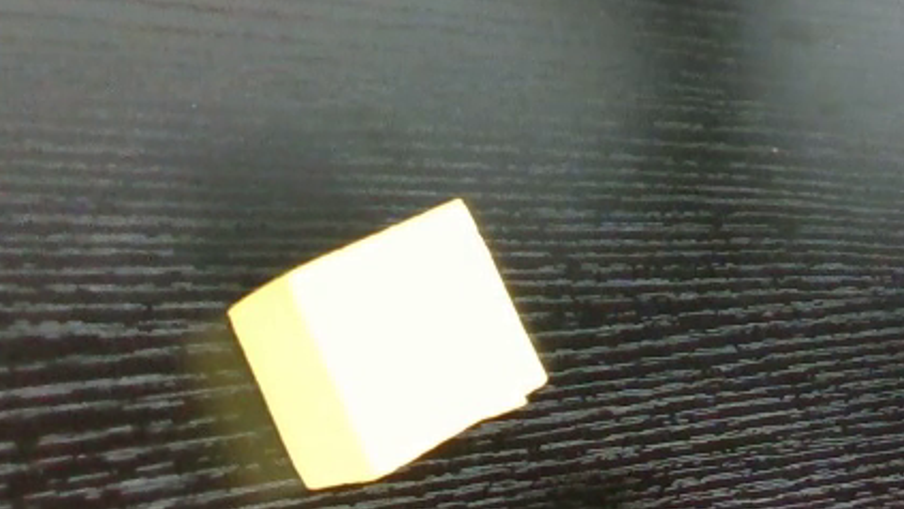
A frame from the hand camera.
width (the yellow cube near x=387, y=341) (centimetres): 4.8
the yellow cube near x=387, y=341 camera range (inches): 8.6
